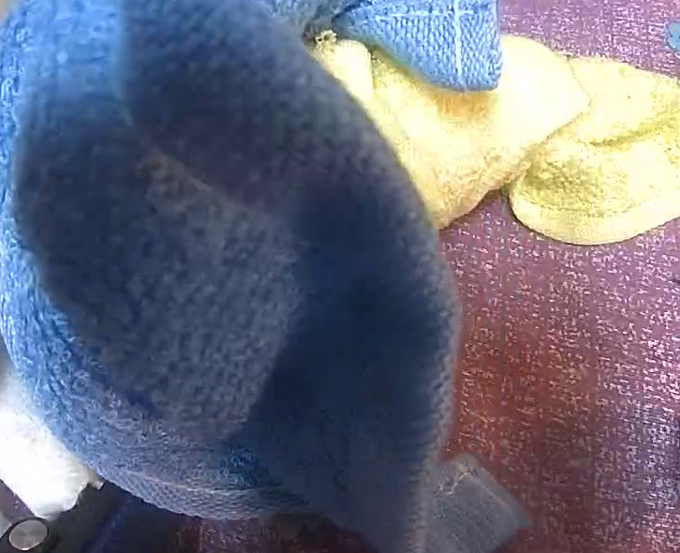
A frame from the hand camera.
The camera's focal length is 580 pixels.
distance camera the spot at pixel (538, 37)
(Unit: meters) 0.176
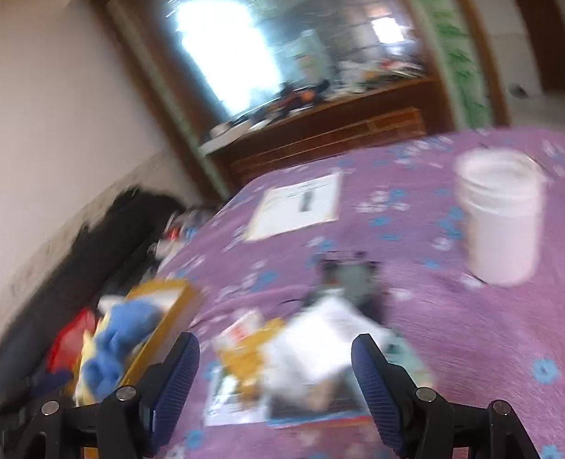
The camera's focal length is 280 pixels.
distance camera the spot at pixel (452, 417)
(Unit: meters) 0.055
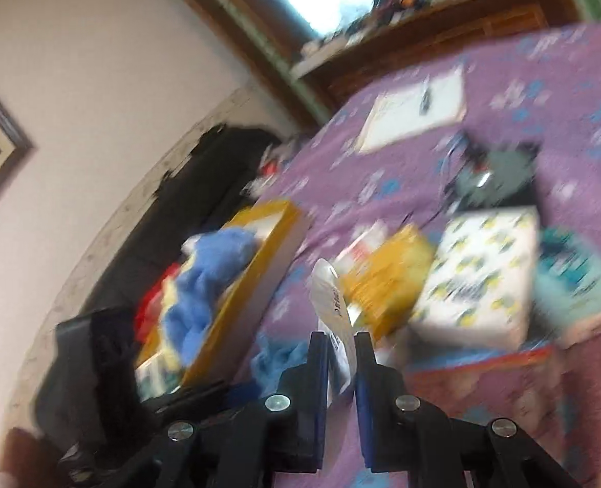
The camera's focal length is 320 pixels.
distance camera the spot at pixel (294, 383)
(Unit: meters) 0.087
